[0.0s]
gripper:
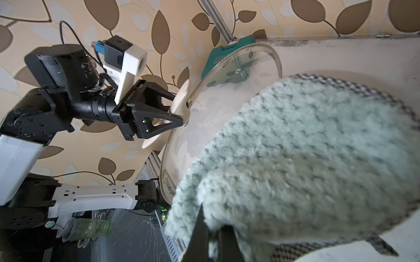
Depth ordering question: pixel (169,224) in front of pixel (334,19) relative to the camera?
yep
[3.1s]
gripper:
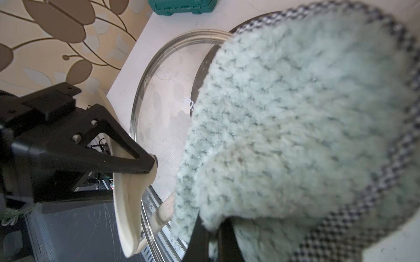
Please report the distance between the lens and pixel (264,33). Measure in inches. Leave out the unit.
2.9
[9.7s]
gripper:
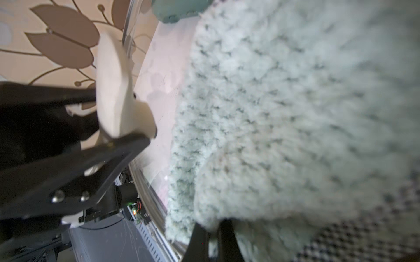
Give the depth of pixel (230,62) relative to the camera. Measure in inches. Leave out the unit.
2.9
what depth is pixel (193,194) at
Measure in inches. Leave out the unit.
4.6
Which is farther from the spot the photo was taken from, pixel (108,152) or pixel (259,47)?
pixel (108,152)
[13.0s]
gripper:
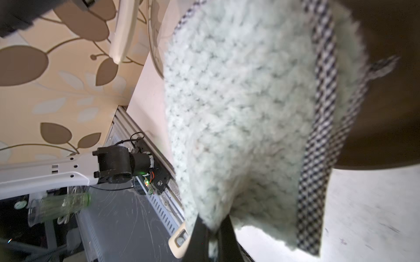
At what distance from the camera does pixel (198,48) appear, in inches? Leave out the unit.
3.1
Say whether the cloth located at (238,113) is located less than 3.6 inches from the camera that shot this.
yep
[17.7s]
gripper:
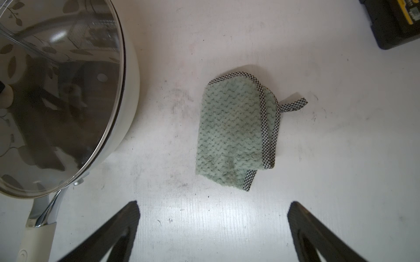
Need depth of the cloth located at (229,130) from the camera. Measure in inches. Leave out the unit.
8.3
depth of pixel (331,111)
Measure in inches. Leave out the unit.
8.1
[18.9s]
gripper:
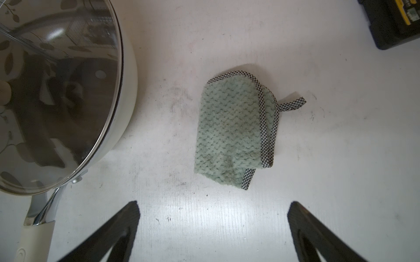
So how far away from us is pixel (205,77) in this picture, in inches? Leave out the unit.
9.6
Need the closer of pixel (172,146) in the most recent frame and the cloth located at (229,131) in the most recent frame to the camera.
cloth located at (229,131) in the most recent frame
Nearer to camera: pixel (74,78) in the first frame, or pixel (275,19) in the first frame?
pixel (74,78) in the first frame
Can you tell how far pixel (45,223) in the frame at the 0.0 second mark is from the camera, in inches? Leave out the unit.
13.9
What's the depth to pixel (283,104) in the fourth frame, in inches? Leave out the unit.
2.6
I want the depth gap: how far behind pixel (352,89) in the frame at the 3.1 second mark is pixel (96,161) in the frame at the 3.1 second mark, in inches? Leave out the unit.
3.0
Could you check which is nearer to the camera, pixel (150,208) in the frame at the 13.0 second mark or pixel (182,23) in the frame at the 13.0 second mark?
pixel (182,23) in the frame at the 13.0 second mark
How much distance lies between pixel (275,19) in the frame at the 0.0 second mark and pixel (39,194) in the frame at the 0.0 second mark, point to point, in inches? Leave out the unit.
34.4
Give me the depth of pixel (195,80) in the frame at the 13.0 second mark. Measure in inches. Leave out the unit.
3.4
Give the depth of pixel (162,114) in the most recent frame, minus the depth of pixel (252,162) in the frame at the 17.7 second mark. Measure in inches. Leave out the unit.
2.1
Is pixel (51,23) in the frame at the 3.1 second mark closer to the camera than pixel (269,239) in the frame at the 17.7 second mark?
nope
